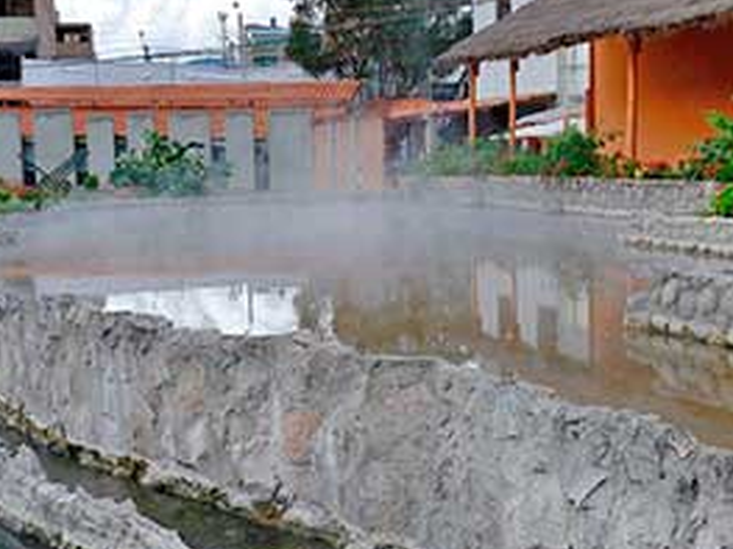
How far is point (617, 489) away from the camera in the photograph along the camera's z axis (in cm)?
476

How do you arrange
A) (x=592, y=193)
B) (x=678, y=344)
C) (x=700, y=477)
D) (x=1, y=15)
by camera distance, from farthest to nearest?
(x=1, y=15), (x=592, y=193), (x=678, y=344), (x=700, y=477)

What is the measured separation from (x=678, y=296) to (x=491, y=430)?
3461 millimetres

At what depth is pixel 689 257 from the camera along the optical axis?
1230cm

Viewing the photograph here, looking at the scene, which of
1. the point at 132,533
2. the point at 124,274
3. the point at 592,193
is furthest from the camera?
the point at 592,193

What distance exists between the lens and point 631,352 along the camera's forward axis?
25.4 ft

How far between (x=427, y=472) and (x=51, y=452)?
3496 millimetres

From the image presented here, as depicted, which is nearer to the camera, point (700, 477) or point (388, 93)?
point (700, 477)

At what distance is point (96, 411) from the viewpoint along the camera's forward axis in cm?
793

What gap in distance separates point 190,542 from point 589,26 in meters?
14.0

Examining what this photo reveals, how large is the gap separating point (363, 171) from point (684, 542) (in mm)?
24959

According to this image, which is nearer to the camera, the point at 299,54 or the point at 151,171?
the point at 151,171

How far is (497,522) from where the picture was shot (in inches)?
210

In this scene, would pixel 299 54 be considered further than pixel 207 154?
Yes

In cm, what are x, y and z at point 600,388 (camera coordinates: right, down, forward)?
(136, 66, 670)

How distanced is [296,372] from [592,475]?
217 centimetres

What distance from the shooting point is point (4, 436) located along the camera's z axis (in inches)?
341

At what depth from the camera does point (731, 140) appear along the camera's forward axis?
575 inches

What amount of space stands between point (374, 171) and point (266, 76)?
48.6 ft

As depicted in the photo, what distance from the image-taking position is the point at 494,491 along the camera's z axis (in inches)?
211

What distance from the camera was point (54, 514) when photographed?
691 cm

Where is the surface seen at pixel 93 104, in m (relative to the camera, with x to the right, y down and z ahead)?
(-6.83, -4.27, 29.23)

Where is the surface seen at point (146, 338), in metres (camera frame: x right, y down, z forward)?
(-1.40, 0.41, 7.48)
